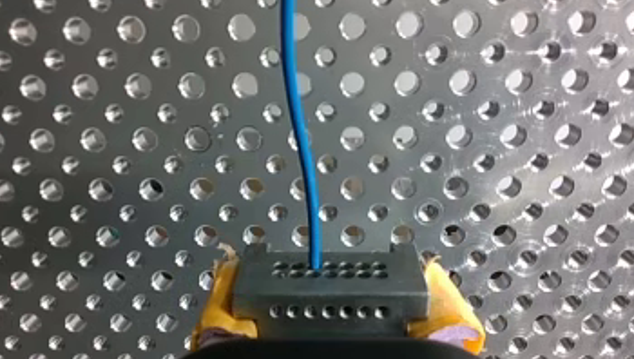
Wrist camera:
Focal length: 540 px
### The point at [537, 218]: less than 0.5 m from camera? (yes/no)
yes

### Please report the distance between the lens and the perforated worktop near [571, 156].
The depth is 0.209 m.

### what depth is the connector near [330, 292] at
Depth: 0.115 m.

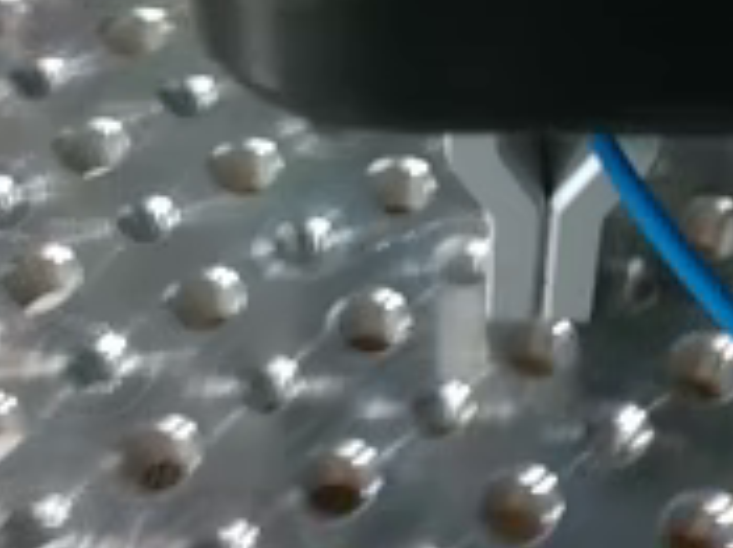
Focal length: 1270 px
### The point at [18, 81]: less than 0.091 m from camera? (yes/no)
no

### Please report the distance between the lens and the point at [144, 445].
The depth is 0.143 m.

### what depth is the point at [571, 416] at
Depth: 0.144 m.

